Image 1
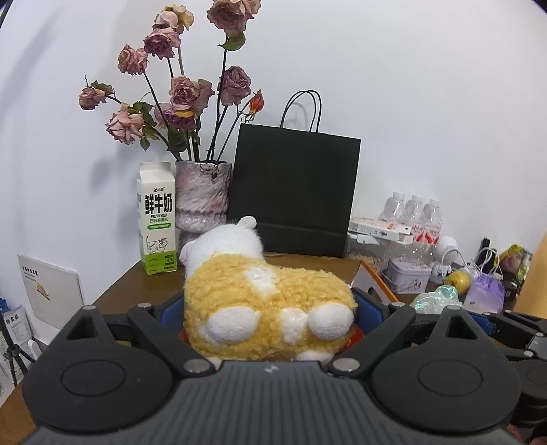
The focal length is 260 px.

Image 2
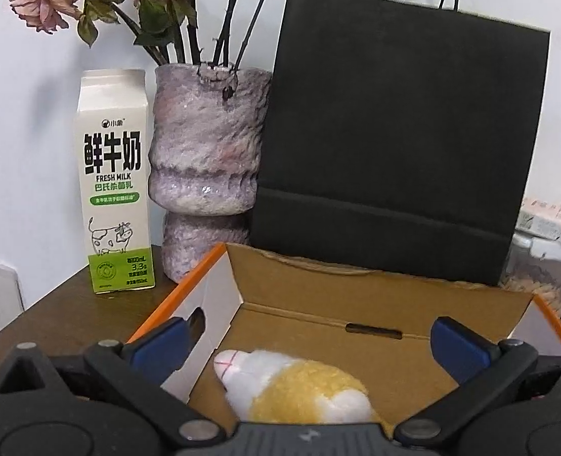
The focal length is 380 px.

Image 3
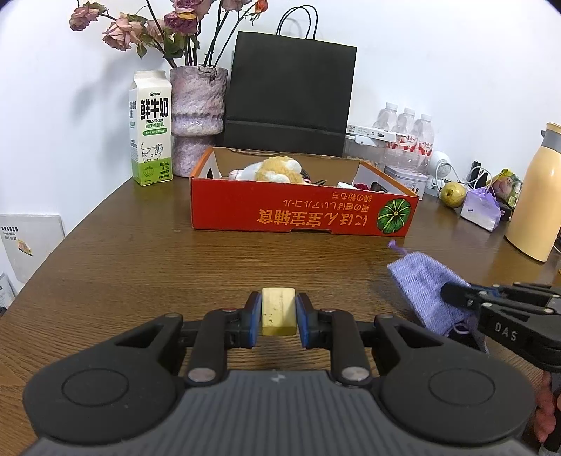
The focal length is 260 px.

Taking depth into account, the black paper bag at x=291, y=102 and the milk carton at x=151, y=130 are 0.281 m apart.
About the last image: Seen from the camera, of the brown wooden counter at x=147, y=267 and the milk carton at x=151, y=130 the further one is the milk carton.
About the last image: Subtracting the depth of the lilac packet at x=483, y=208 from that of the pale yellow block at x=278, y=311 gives -0.343 m.
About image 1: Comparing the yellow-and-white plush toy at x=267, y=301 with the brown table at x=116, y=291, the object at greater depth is the brown table.
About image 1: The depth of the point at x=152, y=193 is 0.455 m.
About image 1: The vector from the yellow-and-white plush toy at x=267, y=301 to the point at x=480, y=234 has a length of 0.874 m.
